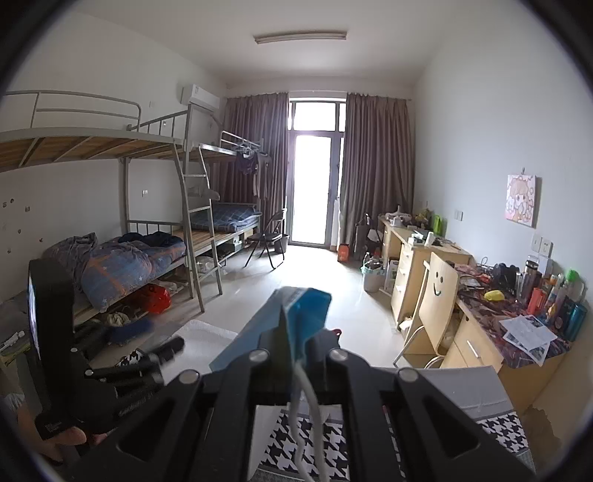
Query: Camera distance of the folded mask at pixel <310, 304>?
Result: 0.3 ft
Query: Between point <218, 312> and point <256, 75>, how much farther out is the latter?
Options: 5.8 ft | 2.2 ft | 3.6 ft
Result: 3.6 ft
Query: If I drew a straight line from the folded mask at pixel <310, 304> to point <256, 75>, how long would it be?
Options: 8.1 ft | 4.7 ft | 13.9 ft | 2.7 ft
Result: 13.9 ft
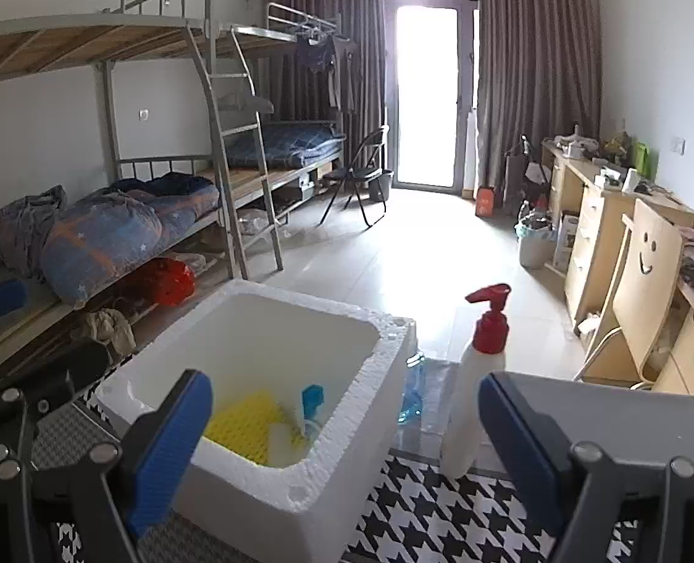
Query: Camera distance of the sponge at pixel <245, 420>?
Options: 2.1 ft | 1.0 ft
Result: 1.0 ft
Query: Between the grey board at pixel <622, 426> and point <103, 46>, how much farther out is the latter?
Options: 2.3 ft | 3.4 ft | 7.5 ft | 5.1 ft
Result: 3.4 ft
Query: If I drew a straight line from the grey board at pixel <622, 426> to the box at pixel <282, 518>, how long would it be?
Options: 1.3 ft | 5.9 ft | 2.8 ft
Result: 1.3 ft
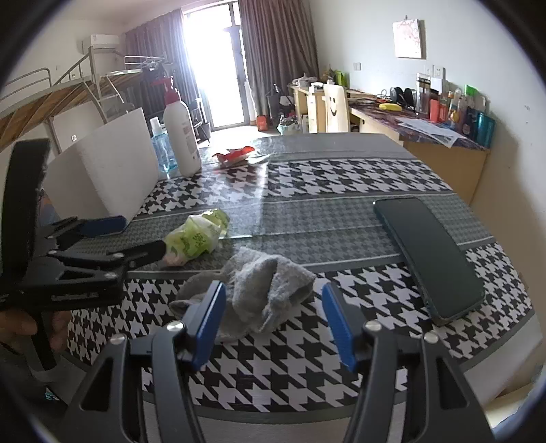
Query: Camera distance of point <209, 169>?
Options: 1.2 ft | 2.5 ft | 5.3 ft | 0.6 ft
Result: 1.2 ft
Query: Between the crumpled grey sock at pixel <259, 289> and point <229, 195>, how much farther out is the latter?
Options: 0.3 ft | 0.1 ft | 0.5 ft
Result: 0.5 ft
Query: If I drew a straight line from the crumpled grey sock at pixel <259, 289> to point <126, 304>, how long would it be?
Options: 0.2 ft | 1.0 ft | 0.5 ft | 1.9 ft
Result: 0.5 ft
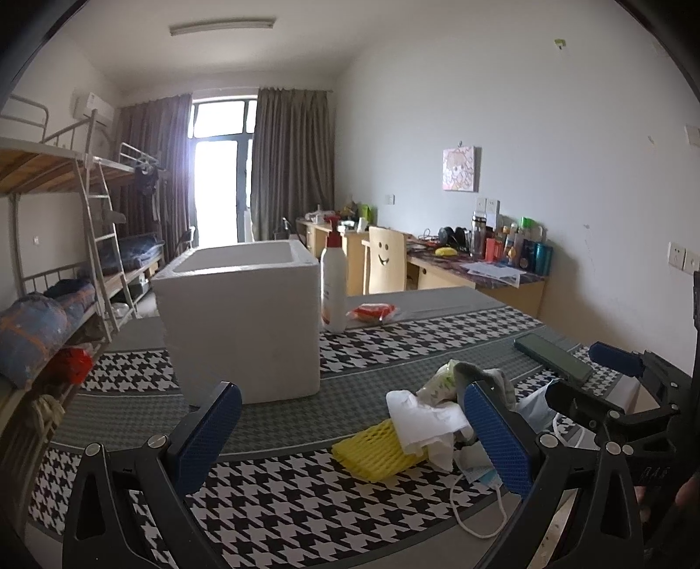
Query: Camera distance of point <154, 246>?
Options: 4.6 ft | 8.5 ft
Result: 8.5 ft
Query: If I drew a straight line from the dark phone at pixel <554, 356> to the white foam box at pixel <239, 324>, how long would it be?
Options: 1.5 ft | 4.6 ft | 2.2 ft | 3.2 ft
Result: 1.5 ft
